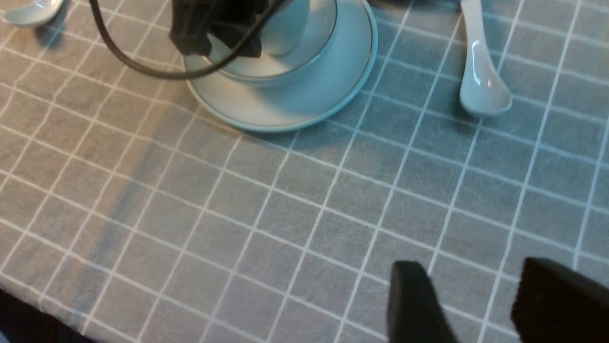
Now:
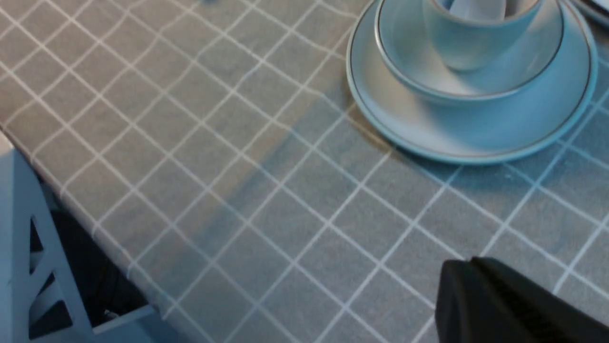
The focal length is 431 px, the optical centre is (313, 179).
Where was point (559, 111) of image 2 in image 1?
[358, 68]
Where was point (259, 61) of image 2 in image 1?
[111, 88]
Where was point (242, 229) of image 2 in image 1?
[131, 237]
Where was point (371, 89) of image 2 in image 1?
[210, 88]
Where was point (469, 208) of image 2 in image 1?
[311, 163]
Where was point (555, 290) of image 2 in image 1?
[386, 206]
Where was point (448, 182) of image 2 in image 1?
[290, 147]
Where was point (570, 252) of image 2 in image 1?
[391, 174]
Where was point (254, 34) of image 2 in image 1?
[100, 66]
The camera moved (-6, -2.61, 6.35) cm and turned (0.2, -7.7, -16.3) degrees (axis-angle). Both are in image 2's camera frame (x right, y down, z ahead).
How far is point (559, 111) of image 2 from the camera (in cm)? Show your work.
In image 1: (358, 68)
Lens distortion: small
Without the rotation = (358, 68) rotated by (-0.2, 7.7, 16.3) degrees = (447, 92)
Parallax in x = 447 - 559 = -112 px
Pixels from centre = 447 - 313 = 134 px
Depth = (focal length * move right - pixels from centre * move ahead) / parallax = (431 * (-6) - 134 * 6.35) / (-112) = (-2586 - 850.9) / (-112) = -3436.9 / (-112) = 30.7 cm
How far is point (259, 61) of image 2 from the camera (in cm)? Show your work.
In image 1: (111, 88)
Lens distortion: small
Without the rotation = (111, 88) rotated by (-0.2, 7.7, 16.3) degrees = (208, 51)
Parallax in x = 208 - 259 = -51 px
Pixels from centre = 208 - 313 = -105 px
Depth = (focal length * move right - pixels from centre * move ahead) / parallax = (431 * (-6) - (-105) * 6.35) / (-51) = (-2586 - (-666.75)) / (-51) = -1919.25 / (-51) = 37.6 cm
